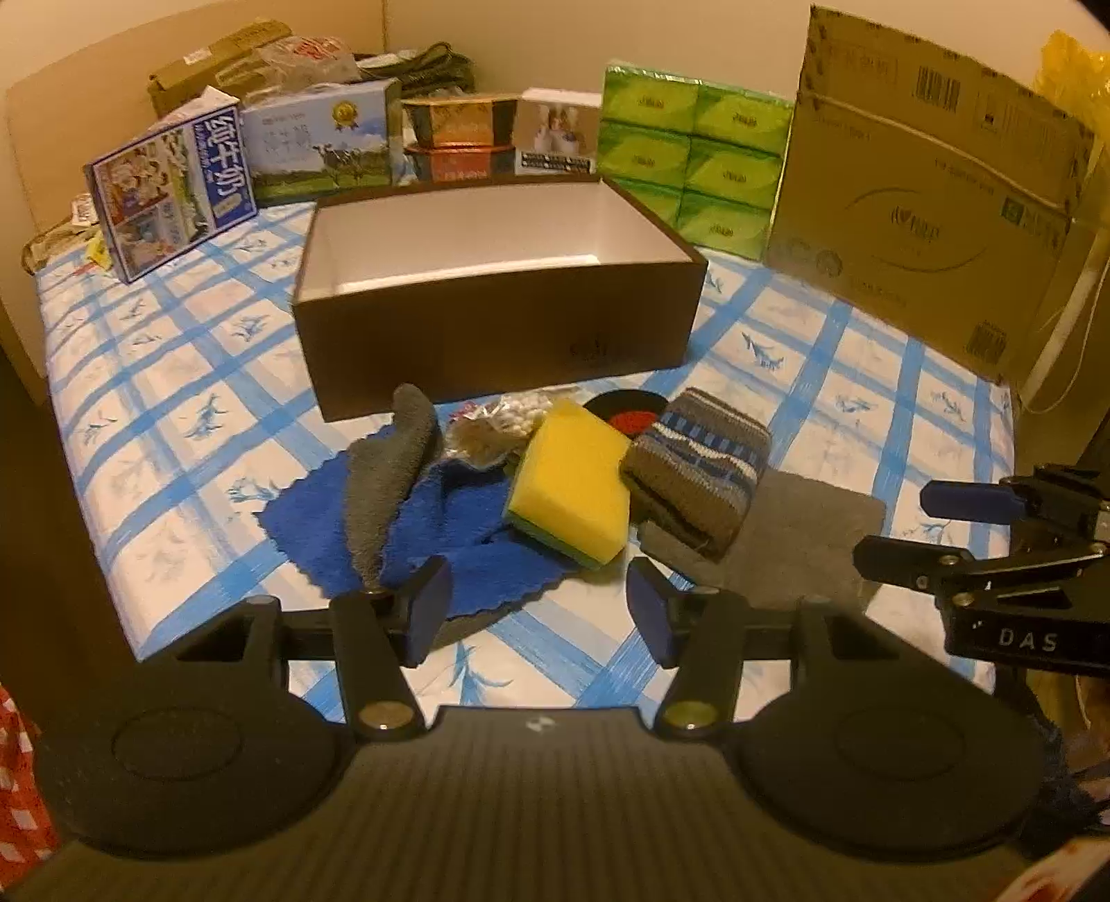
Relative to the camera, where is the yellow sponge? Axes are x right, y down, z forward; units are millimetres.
[16, 34, 297]
